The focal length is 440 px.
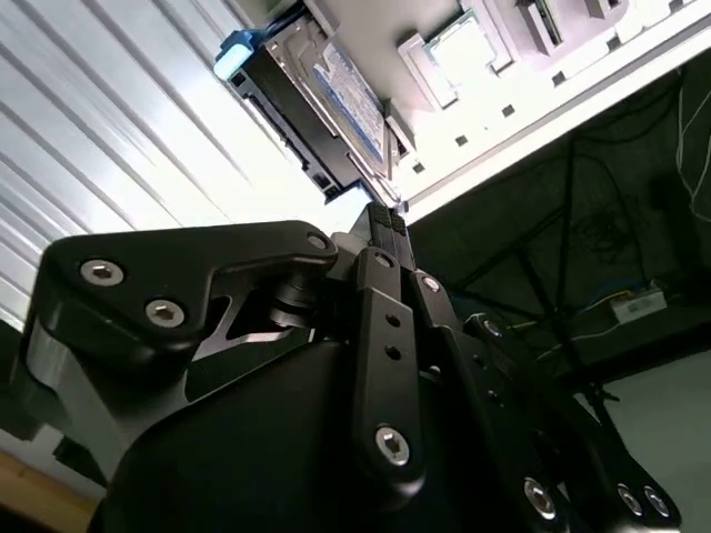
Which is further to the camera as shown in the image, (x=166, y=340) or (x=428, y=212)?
(x=428, y=212)

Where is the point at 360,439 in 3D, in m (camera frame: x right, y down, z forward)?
(0.001, 0.025, 0.063)

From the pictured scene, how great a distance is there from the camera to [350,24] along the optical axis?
29.6 centimetres

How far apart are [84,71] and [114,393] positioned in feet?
1.150

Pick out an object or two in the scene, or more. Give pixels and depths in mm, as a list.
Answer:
- disk (317, 106): 187 mm

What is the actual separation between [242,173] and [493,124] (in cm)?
20.7

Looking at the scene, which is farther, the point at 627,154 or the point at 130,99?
the point at 627,154

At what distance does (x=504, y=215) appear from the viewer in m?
1.296

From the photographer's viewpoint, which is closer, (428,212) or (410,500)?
(410,500)

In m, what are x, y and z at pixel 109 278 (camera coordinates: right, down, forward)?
(-0.040, 0.002, 0.072)

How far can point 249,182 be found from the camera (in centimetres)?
37.4

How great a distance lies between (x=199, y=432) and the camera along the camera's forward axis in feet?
0.200

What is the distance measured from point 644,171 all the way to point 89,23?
1.356m

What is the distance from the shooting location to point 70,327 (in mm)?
68

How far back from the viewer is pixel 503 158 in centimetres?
35.2

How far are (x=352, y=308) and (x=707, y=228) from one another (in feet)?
5.309

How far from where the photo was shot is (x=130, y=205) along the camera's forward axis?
390mm

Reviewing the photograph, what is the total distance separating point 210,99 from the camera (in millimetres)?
336
